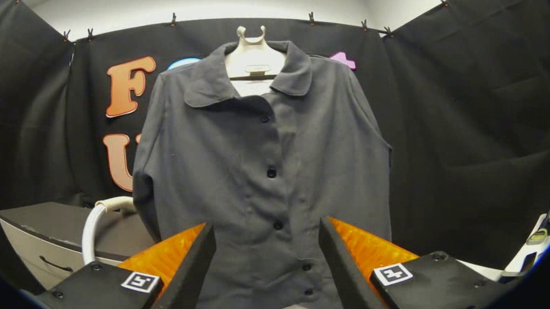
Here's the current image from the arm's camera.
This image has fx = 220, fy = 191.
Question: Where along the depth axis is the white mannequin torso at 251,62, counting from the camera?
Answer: 40.0 cm

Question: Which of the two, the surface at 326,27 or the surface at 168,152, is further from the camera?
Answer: The surface at 326,27

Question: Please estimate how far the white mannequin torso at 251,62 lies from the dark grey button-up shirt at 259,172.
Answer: 24.4 cm

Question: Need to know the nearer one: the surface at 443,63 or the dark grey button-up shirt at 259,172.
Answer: The dark grey button-up shirt at 259,172

